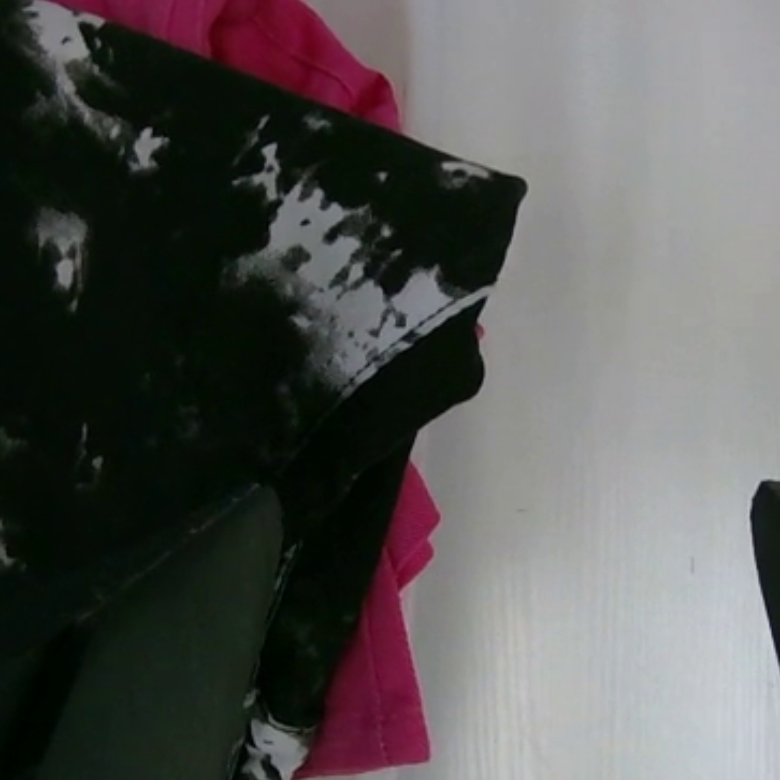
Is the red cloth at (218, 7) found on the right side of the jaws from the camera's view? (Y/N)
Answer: N
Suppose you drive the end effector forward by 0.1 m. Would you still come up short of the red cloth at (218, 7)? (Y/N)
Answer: Y
